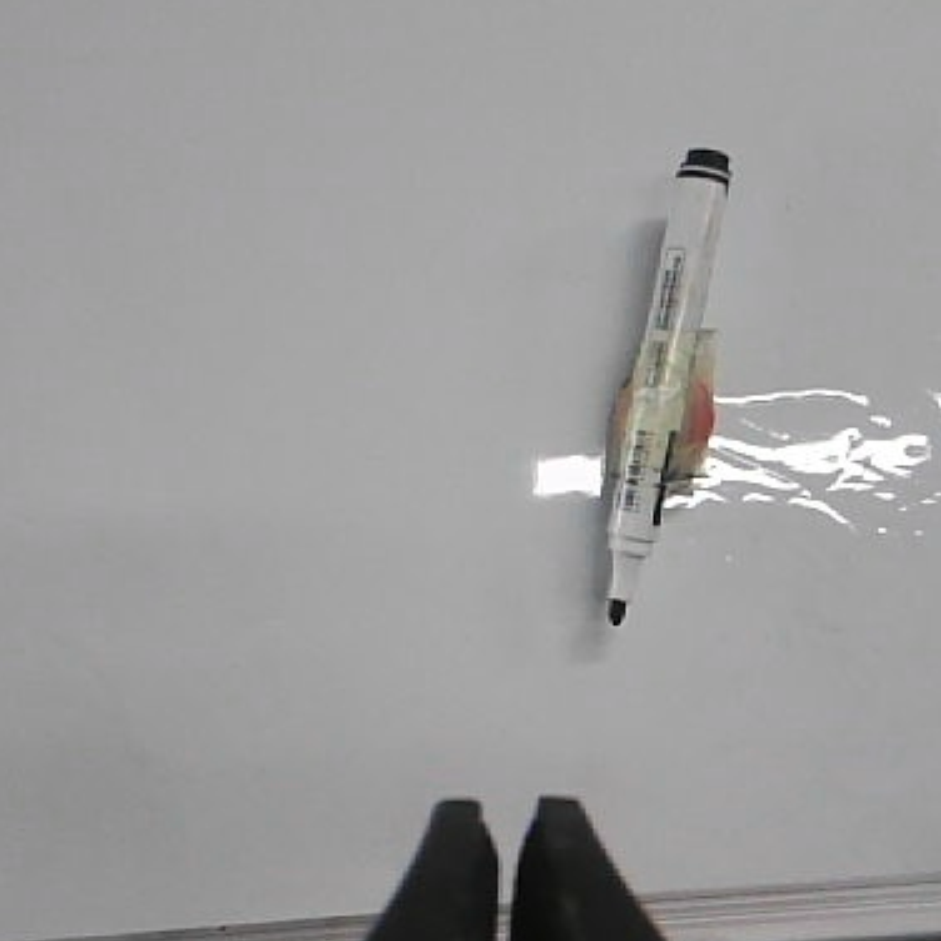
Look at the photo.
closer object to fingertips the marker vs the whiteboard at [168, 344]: The marker
